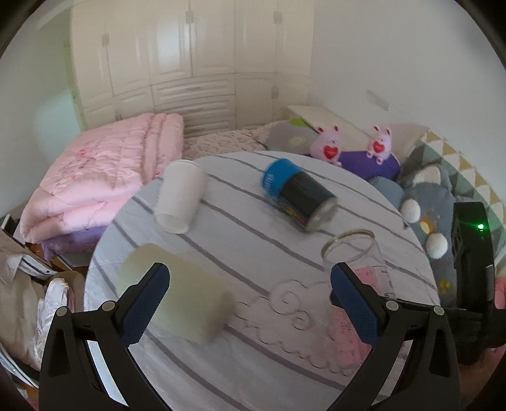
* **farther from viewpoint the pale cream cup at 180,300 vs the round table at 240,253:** The round table.
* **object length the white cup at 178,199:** 11 cm.
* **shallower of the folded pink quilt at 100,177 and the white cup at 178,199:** The white cup.
